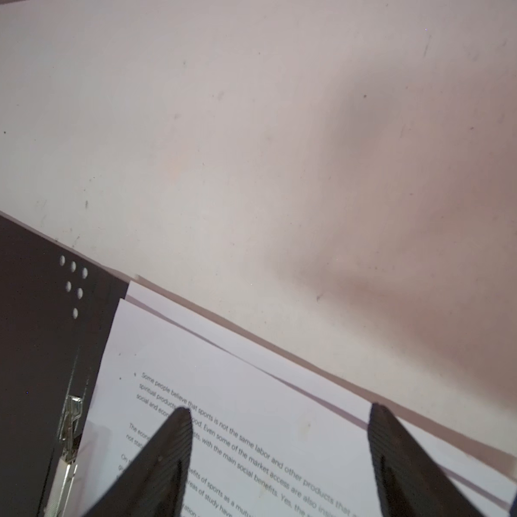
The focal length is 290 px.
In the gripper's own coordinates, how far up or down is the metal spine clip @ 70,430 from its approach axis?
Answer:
down: 11.2 cm
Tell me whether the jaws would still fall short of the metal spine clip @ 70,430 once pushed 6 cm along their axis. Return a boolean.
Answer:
true
